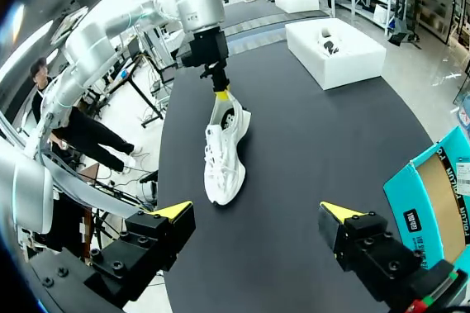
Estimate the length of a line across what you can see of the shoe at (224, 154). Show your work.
True size ≈ 28.6 cm
Edges: (220, 205), (231, 93)
Apparent size = √((231 − 220)² + (205 − 93)²) = 113 px
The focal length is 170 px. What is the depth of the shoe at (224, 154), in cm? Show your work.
Distance from the camera = focal length × true size ÷ apparent size = 170 × 28.6 ÷ 113 = 43.0 cm
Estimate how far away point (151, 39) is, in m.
1.535
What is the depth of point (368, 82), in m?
0.570
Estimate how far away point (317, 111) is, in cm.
55.1
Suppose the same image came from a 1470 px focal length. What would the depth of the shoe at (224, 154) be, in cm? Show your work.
Distance from the camera = focal length × true size ÷ apparent size = 1470 × 28.6 ÷ 113 = 372.1 cm
